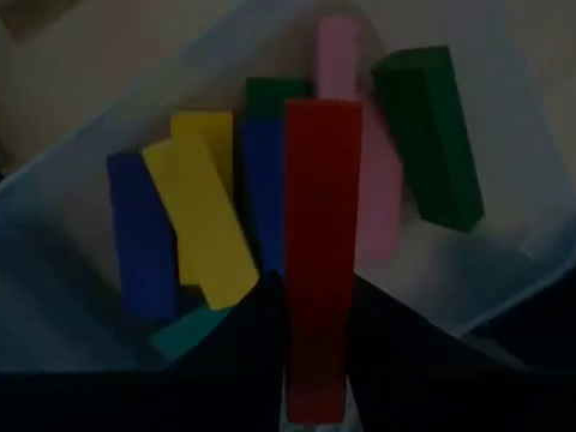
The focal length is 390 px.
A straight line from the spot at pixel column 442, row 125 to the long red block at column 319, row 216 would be 91 millimetres long.
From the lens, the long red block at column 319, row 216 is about 76 millimetres away.
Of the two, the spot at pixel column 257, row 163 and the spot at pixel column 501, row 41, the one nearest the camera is the spot at pixel column 257, row 163.
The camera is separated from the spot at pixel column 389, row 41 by 171 millimetres.
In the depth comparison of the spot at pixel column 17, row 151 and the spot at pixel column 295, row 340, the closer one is the spot at pixel column 295, row 340.
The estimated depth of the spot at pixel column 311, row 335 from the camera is 84 millimetres.
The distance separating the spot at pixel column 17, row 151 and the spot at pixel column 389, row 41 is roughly 172 millimetres.
